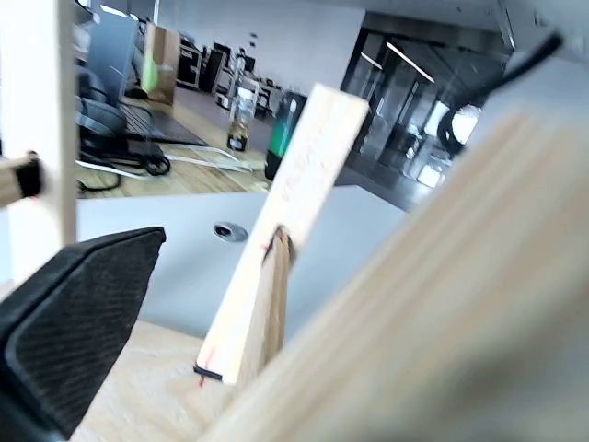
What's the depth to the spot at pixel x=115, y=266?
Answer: 7.1 centimetres.
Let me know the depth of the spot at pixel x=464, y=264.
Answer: 6.2 centimetres.
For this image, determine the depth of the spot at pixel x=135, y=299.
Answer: 8.0 centimetres.
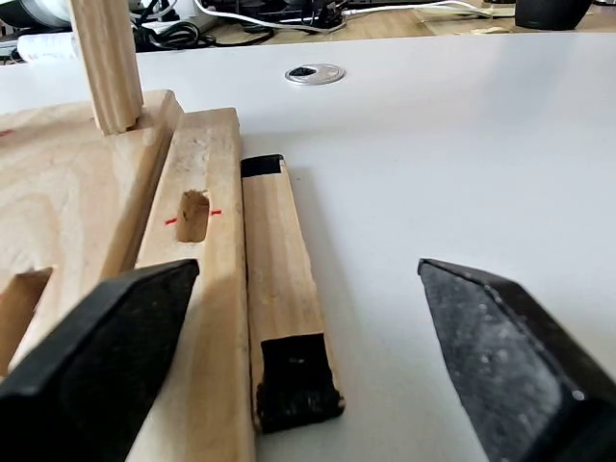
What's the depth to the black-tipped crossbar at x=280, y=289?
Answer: 10.6 centimetres.
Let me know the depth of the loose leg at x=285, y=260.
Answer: 11.5 centimetres.
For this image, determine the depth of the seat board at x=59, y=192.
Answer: 13.2 centimetres.
